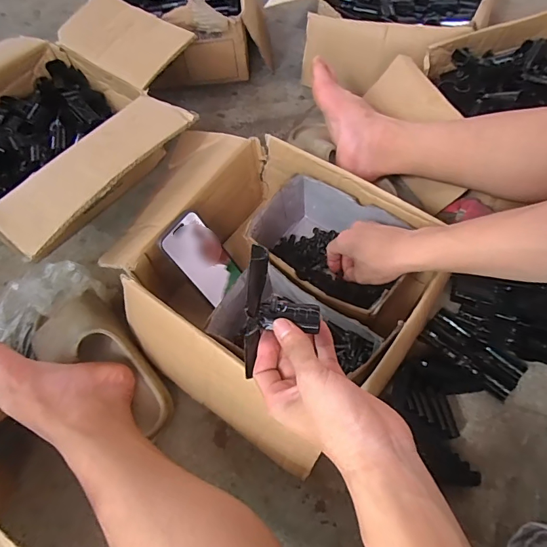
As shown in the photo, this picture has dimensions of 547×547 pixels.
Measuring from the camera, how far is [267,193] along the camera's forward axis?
686 millimetres

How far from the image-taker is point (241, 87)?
2.860 ft

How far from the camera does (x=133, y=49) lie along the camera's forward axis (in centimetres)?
70.1

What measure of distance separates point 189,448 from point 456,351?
380 mm

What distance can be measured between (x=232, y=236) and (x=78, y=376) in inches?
12.37

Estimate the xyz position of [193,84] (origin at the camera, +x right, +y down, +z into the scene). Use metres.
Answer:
(-0.173, -0.410, 0.871)

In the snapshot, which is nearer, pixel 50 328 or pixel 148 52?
pixel 50 328

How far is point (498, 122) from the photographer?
527 mm

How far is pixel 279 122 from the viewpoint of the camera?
2.694 ft

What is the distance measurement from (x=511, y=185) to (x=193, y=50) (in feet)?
2.13

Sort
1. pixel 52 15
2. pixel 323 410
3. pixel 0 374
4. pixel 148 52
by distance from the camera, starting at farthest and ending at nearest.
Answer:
pixel 52 15, pixel 148 52, pixel 0 374, pixel 323 410

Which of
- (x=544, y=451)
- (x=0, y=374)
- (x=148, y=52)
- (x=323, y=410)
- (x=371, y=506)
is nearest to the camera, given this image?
(x=371, y=506)

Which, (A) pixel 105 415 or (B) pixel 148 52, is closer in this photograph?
(A) pixel 105 415

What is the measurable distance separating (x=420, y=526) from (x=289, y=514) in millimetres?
276

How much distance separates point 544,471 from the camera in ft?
1.59

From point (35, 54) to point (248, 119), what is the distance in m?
0.42

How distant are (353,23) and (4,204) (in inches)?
26.52

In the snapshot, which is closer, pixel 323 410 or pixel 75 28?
pixel 323 410

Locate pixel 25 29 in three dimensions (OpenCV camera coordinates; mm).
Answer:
(-672, -662, 1089)

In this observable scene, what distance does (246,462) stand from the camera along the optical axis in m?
0.51

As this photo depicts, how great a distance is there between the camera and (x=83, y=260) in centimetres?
66.0

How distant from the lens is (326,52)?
807 millimetres

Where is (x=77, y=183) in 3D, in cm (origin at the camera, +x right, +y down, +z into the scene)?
(-26.2, -12.0, 53.7)
